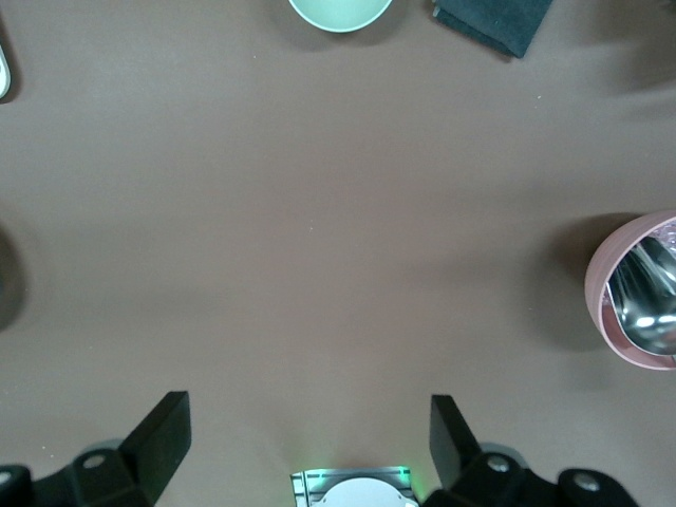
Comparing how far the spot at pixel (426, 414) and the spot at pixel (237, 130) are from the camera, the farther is the spot at pixel (426, 414).
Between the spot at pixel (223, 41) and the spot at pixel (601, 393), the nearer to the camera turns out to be the spot at pixel (223, 41).
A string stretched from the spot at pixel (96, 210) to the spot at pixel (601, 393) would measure 764 mm.
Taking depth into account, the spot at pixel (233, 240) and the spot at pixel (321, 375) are 238 mm apart.
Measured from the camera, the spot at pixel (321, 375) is 607 mm away.
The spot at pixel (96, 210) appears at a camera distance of 528 mm.
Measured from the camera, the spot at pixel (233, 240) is 539 mm away.
